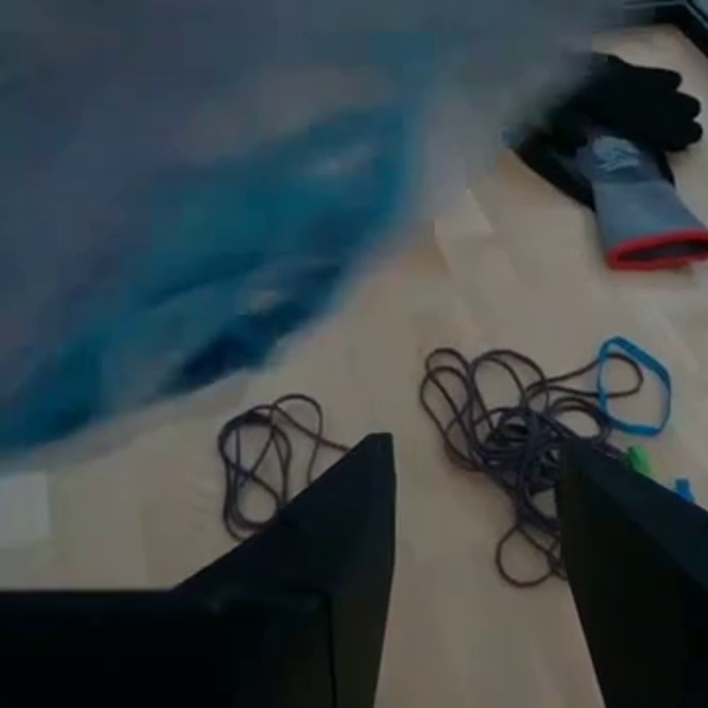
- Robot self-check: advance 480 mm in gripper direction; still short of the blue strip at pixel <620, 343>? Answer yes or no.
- no
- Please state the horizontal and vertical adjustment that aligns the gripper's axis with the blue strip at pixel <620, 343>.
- right by 126 mm and down by 81 mm
